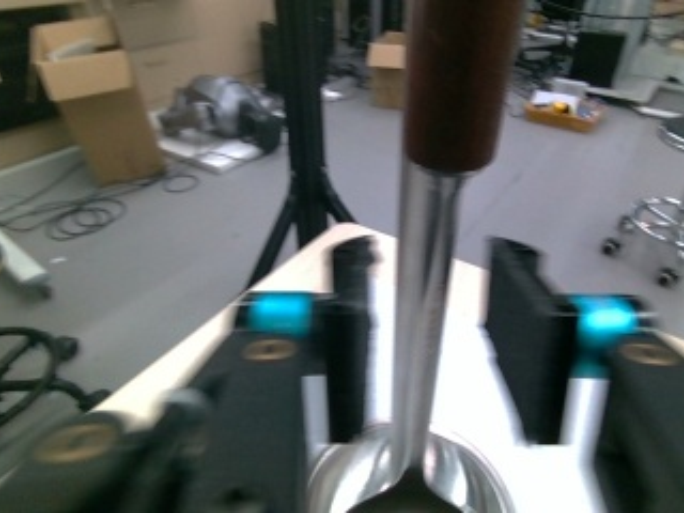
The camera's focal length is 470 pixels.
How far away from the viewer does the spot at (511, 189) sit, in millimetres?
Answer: 1999 millimetres
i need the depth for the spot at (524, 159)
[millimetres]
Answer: 2239 millimetres
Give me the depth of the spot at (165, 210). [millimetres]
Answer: 1886 millimetres
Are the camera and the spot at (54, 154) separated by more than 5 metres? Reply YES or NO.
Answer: NO
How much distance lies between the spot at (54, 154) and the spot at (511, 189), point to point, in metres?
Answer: 2.152 metres
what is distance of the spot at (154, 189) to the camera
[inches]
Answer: 79.8 inches
